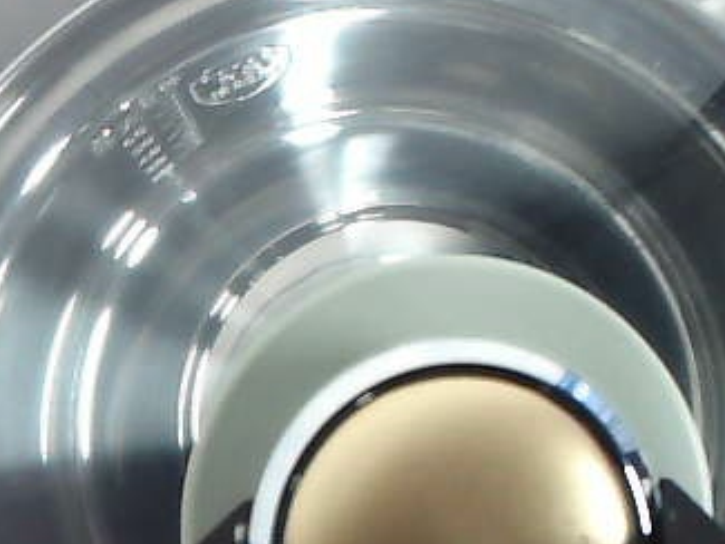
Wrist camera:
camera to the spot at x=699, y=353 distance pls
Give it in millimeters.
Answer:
approximately 296 millimeters
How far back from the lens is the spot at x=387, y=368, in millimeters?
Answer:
approximately 113 millimeters
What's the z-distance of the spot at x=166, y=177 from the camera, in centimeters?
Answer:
approximately 26.0 centimeters
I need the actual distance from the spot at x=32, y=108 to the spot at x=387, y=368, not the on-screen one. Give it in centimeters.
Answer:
approximately 12.0 centimeters
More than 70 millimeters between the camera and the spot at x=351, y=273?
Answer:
yes
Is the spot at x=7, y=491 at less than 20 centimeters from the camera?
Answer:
no
